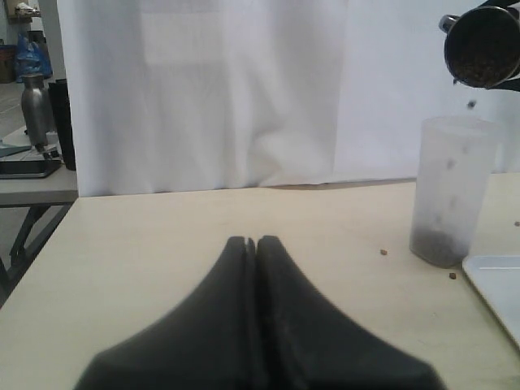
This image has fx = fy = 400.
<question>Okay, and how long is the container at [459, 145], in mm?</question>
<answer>184mm</answer>
